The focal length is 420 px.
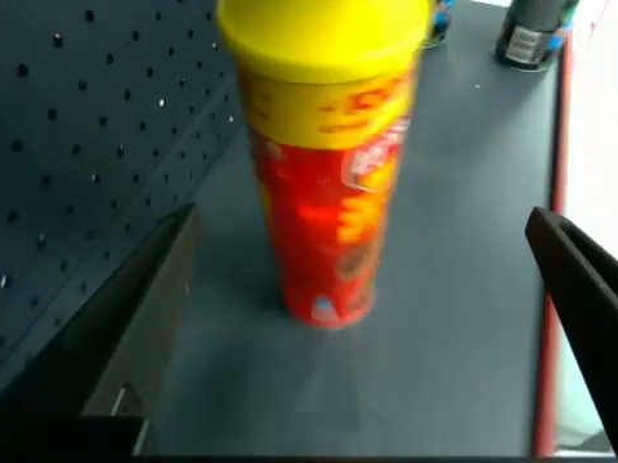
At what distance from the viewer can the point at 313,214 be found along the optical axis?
0.180 metres

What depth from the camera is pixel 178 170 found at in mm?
353

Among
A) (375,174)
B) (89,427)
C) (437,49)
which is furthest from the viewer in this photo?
(437,49)

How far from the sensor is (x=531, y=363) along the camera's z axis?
262 millimetres

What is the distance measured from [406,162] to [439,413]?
0.704 ft

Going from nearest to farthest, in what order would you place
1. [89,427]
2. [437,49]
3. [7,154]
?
[89,427], [7,154], [437,49]

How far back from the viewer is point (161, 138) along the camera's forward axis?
0.324 metres

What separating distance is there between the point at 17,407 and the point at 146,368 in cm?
2.4

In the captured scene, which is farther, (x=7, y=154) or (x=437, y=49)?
(x=437, y=49)

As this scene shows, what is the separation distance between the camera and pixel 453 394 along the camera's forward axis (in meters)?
0.256

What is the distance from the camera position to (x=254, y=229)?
0.346 metres

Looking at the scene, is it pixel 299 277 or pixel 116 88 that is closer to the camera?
pixel 299 277

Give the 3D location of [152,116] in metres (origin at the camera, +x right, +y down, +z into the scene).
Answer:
(-0.111, -0.082, 0.310)

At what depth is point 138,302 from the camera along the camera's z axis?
0.296ft

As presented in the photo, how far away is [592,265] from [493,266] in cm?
22.2

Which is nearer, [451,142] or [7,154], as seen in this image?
[7,154]

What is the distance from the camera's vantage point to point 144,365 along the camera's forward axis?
90 mm

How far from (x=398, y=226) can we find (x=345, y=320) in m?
0.096

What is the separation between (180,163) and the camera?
0.353m

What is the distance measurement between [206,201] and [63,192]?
12.5cm

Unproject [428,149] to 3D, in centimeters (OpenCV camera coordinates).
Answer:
(11.1, -7.5, 38.4)

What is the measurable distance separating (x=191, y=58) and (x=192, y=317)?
19.8 centimetres

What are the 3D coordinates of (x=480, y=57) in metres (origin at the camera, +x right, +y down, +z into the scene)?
(0.193, -0.196, 0.463)
